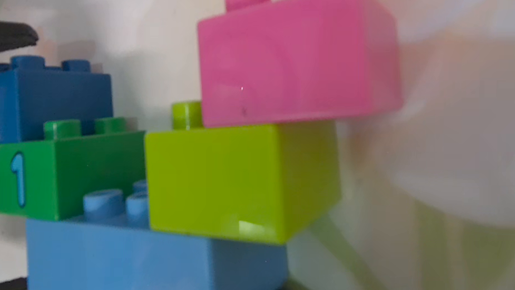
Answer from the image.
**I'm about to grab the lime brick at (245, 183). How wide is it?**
Around 0.020 metres

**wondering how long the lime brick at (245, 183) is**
Around 0.043 metres

